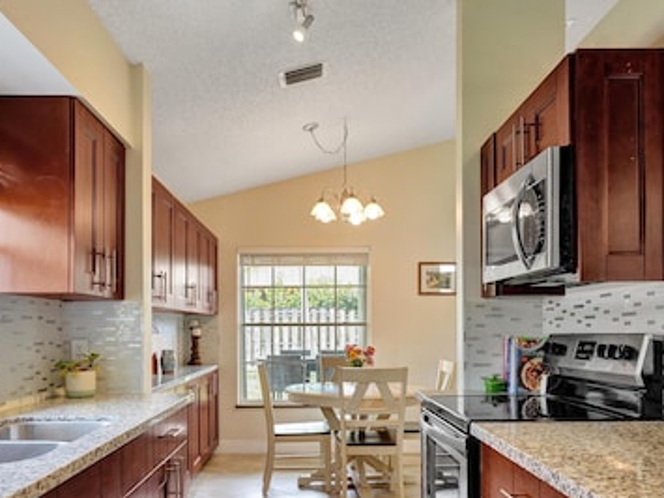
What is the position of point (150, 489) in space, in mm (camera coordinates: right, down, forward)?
(-686, 909, 1970)

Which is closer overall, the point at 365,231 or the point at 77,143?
the point at 77,143

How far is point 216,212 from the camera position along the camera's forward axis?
18.3 feet

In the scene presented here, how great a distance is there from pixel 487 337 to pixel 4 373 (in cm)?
224

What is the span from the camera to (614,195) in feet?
6.27

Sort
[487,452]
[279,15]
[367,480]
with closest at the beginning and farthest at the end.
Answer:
[487,452] < [279,15] < [367,480]

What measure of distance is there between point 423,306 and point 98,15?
157 inches

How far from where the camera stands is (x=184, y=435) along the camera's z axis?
254 centimetres

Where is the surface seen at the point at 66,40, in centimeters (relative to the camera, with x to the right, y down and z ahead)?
(-100, -78, 215)

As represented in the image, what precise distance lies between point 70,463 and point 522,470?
46.4 inches

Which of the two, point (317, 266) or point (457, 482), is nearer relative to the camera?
point (457, 482)

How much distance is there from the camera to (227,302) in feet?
18.0

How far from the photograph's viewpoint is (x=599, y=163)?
1.92 m

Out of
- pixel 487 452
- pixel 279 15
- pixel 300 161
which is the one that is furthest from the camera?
pixel 300 161

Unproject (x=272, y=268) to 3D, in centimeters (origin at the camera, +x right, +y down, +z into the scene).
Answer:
(-61, 22, 561)

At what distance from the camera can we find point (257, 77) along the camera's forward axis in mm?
3135

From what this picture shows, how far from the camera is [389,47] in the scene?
3270mm

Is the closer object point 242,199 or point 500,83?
point 500,83

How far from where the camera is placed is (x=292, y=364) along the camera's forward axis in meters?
5.48

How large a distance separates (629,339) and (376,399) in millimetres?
2123

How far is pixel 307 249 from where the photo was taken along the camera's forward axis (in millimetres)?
5567

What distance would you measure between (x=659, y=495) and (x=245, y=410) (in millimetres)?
4673

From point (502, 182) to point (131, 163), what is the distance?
6.09ft
